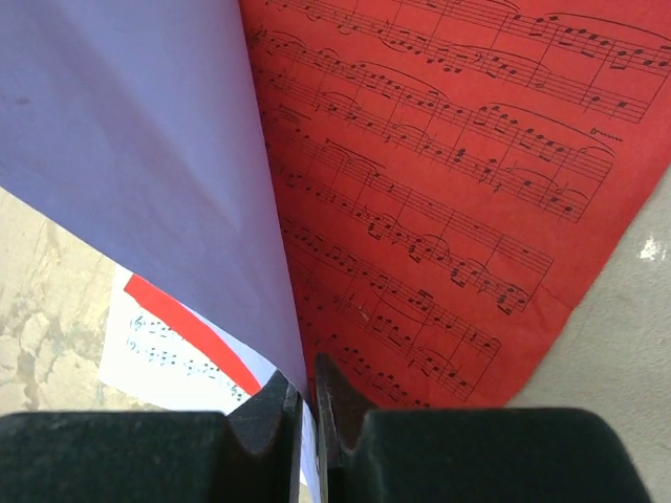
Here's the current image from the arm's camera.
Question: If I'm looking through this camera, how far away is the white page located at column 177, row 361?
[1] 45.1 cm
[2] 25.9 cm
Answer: 2

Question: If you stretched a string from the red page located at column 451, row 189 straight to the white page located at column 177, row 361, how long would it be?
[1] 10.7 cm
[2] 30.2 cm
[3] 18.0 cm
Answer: 3

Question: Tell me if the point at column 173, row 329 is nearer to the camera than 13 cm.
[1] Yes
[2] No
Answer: 2

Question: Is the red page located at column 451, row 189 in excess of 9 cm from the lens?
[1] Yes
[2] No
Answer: 1

